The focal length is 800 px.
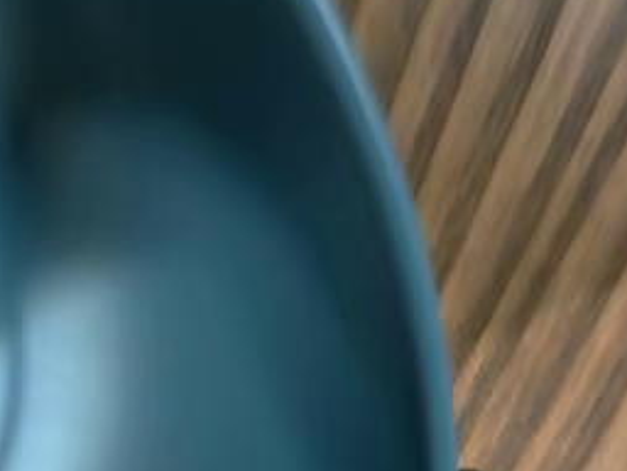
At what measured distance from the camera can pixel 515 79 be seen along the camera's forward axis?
0.10 meters

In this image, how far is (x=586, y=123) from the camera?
0.11 meters

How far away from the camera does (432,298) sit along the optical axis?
11.3cm

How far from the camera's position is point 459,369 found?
12.0 centimetres

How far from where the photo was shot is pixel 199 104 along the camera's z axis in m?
0.09

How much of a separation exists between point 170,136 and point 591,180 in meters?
0.06

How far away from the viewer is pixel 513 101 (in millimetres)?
105

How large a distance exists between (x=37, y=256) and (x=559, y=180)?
0.07 metres

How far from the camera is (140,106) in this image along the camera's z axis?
0.09 meters

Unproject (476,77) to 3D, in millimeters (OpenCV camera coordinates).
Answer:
(20, -20, 103)

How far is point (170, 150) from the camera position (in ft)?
0.30

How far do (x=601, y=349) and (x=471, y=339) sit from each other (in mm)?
19

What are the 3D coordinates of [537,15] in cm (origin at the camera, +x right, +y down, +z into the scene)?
(2.7, -2.7, 10.1)

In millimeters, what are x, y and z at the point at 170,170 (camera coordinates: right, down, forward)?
(-17, -8, 94)

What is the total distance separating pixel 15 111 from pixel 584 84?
2.79 inches

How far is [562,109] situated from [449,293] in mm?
28

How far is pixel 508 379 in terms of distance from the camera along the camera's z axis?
0.401 feet

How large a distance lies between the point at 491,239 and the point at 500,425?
31 mm
